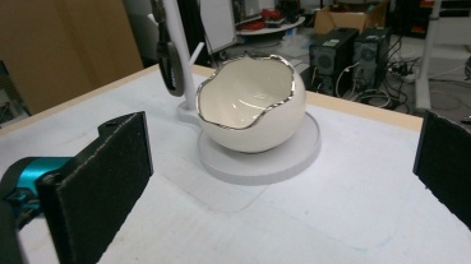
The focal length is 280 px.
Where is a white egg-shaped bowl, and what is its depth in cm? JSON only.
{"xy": [252, 95], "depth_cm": 39.3}
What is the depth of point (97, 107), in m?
0.545
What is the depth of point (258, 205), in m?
0.292
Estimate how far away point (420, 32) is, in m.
2.558
